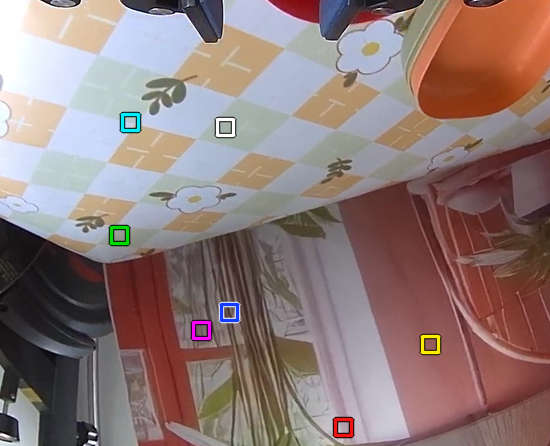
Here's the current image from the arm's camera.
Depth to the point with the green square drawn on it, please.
roughly 49.8 centimetres
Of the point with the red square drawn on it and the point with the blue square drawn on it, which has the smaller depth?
the point with the red square drawn on it
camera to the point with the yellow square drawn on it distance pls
roughly 59.2 centimetres
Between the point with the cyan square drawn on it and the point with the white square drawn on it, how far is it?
roughly 7.9 centimetres
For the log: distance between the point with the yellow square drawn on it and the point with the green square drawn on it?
roughly 43.6 centimetres
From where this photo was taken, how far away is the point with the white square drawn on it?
roughly 36.1 centimetres
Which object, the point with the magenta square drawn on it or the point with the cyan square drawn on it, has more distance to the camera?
the point with the magenta square drawn on it
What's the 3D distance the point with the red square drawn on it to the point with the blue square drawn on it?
roughly 24.3 centimetres
